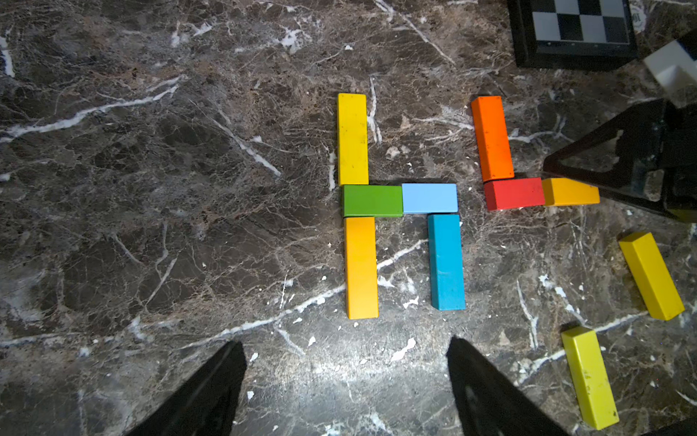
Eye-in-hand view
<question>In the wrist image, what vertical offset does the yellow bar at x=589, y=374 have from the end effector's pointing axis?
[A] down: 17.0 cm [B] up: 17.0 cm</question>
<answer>[A] down: 17.0 cm</answer>
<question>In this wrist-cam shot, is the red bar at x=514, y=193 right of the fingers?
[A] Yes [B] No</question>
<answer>[A] Yes</answer>
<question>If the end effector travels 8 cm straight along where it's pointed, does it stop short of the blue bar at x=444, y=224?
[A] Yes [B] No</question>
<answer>[A] Yes</answer>
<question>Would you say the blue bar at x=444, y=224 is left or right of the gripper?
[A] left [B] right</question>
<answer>[B] right</answer>
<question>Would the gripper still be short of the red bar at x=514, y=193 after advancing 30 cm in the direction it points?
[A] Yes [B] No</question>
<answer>[B] No</answer>
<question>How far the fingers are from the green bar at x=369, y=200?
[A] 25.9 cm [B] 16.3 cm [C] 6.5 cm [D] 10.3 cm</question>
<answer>[B] 16.3 cm</answer>
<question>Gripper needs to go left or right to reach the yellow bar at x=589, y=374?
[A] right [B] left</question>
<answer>[A] right</answer>
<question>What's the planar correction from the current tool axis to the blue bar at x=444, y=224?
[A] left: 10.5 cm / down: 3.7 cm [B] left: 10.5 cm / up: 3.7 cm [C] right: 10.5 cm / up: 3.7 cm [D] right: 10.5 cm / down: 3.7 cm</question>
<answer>[D] right: 10.5 cm / down: 3.7 cm</answer>
